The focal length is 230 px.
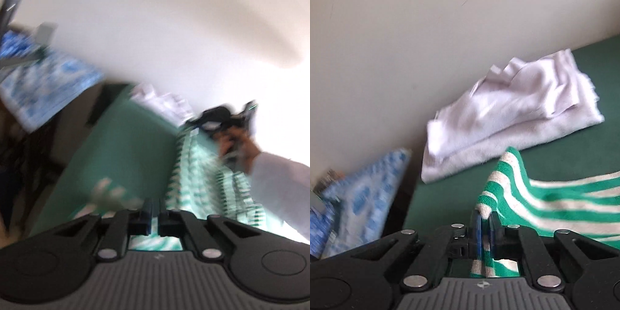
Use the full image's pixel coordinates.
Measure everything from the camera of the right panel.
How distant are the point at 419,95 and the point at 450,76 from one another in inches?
3.32

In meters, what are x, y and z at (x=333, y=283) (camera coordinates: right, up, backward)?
(-0.040, -0.037, -0.051)

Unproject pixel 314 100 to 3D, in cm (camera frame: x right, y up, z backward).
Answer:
(-39.4, 14.1, -48.5)

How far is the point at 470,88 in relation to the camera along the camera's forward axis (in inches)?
16.95

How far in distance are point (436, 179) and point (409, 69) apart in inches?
8.88

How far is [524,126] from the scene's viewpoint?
262 millimetres

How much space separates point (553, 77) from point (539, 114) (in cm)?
7.4

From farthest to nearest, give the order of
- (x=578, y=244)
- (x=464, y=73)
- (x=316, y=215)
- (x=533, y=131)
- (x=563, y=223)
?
(x=316, y=215), (x=464, y=73), (x=533, y=131), (x=563, y=223), (x=578, y=244)

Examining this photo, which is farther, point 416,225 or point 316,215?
point 316,215

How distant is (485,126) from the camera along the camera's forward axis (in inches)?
11.74

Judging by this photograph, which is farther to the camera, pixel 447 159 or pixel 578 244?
pixel 447 159

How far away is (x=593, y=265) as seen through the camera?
0.183 ft

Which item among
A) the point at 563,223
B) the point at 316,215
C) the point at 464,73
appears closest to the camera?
the point at 563,223

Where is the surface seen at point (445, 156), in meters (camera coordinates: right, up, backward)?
(-0.028, -0.003, -0.329)

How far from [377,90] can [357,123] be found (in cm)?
13.1

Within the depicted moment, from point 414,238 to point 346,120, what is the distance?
0.547 metres

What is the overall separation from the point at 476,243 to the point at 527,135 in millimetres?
186

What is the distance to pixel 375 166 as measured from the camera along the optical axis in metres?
0.609

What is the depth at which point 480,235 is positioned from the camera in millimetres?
99

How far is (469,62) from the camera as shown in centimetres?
39.0

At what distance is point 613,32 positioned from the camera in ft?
0.937

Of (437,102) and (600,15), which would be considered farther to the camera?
(437,102)

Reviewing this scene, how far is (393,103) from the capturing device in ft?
1.573
